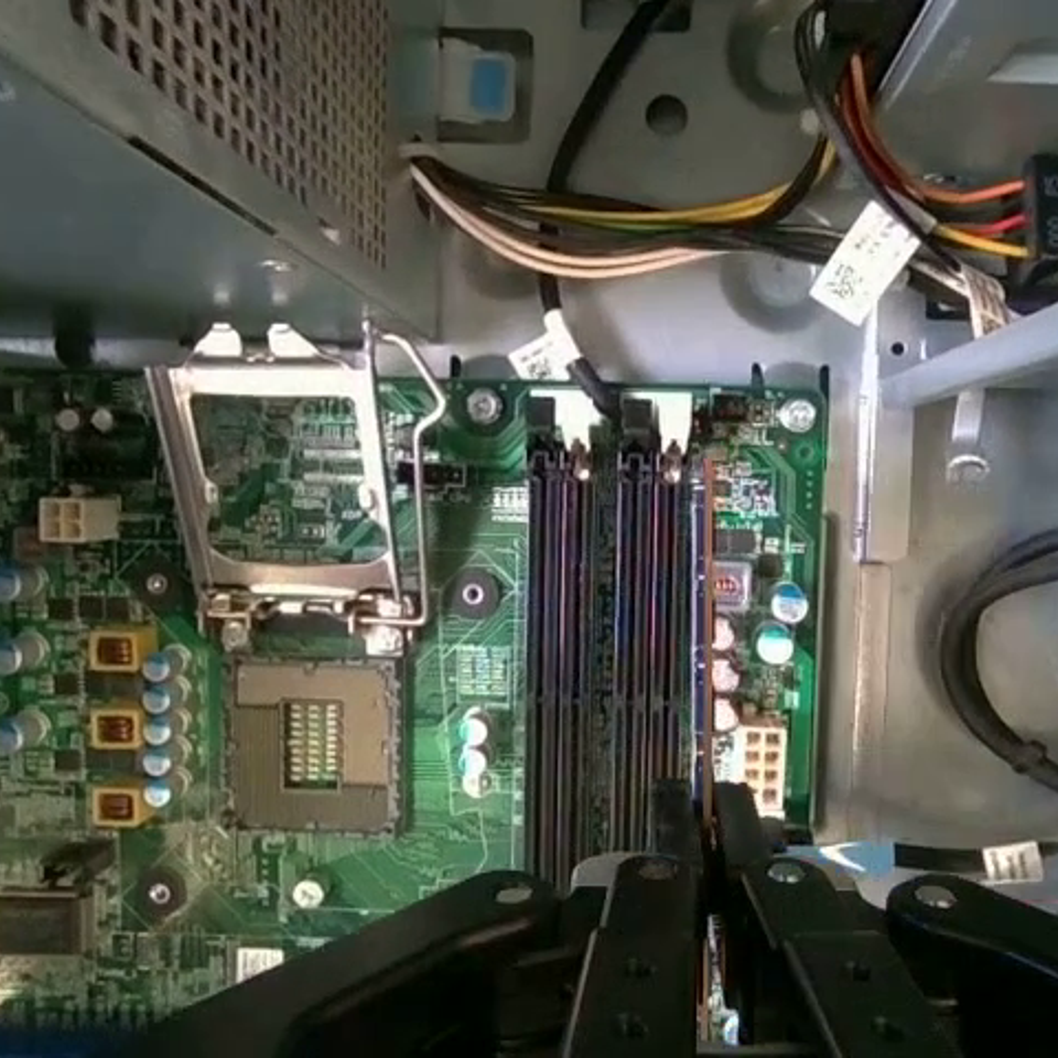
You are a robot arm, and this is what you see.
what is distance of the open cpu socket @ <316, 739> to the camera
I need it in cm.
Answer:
It's 20.5 centimeters away.
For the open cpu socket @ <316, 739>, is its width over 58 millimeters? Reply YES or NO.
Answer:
NO
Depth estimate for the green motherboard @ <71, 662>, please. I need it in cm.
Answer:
Roughly 20.5 centimeters from the viewpoint.
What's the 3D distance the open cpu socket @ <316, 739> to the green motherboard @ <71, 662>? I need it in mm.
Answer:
Best guess: 61 millimeters.
